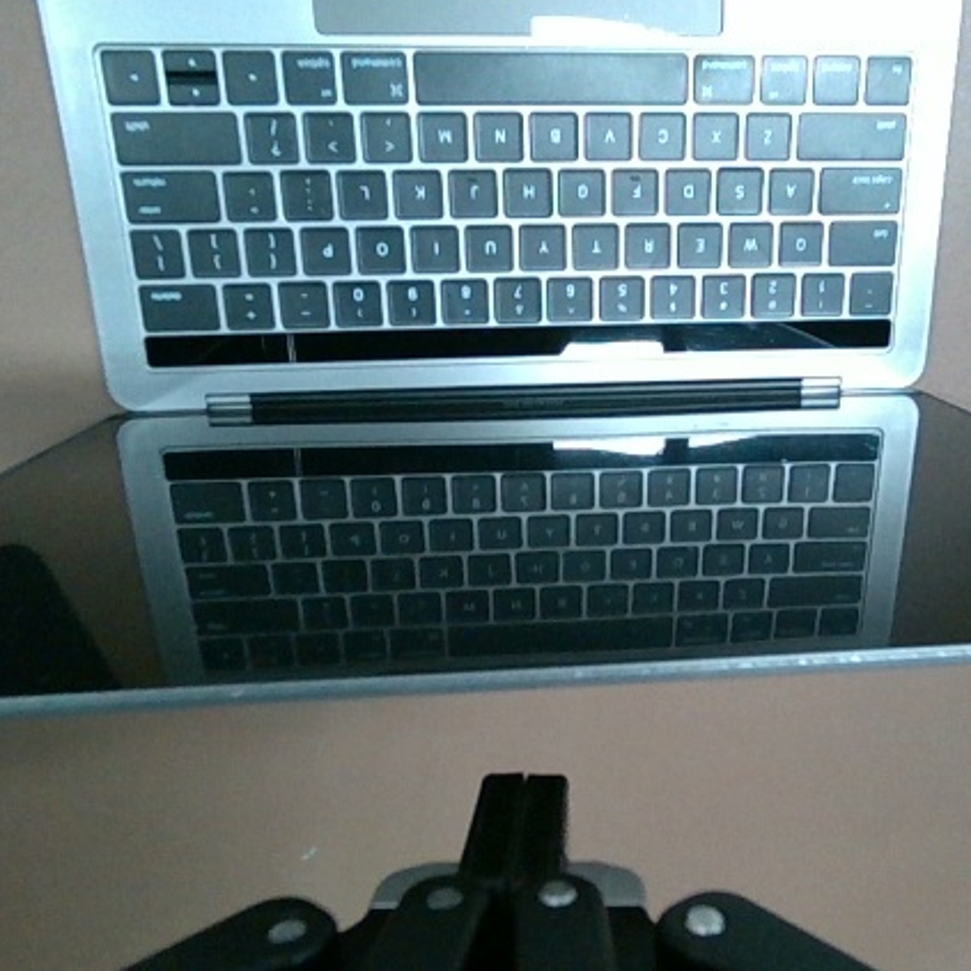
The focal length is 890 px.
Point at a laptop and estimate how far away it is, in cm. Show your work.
Position in the image: (510, 251)
Opposite edges: (95, 307), (930, 307)
Apparent span = 930 - 95 = 835 px
Physical span ≈ 30.4 cm
Depth = focal length · physical span / apparent span = 890 · 30.4 / 835 = 32.4 cm
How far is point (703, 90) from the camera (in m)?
0.305
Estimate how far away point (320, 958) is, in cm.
10.7
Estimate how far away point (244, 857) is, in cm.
38.3
